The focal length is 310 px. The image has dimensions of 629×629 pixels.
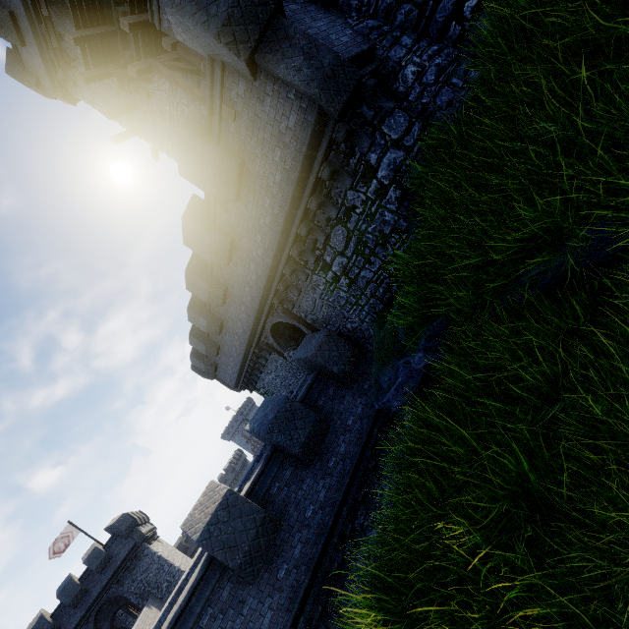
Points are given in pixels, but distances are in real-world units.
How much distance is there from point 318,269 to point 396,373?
4.88 meters

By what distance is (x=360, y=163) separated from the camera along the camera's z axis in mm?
7465

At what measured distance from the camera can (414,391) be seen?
7094mm

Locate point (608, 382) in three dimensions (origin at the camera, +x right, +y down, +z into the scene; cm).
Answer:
(251, 58, 268)

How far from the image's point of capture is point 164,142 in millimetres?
16250

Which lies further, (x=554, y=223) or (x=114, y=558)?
(x=114, y=558)

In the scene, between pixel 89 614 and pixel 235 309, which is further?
pixel 89 614

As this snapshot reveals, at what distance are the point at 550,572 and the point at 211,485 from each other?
341 inches

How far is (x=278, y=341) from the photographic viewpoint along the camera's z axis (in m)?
15.8

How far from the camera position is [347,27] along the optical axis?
7422 mm

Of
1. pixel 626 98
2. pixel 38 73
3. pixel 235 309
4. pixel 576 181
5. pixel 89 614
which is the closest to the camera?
pixel 576 181

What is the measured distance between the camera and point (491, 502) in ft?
9.66

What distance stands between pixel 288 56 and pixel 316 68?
618mm

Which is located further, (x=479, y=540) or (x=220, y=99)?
(x=220, y=99)

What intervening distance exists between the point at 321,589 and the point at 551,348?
9.24 metres

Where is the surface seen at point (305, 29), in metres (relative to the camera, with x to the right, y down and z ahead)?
(-0.19, -5.94, 6.56)

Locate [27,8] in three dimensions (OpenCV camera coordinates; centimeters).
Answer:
(-1271, -1354, 1391)

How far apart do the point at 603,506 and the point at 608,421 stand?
70 cm

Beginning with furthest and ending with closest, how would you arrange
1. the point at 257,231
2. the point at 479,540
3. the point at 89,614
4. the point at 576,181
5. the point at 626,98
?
the point at 89,614 > the point at 257,231 > the point at 626,98 > the point at 576,181 > the point at 479,540

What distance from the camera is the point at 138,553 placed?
29266mm

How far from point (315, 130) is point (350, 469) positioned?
9547 millimetres

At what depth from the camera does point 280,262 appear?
10805 millimetres

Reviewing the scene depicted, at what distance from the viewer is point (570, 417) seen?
2.88 m
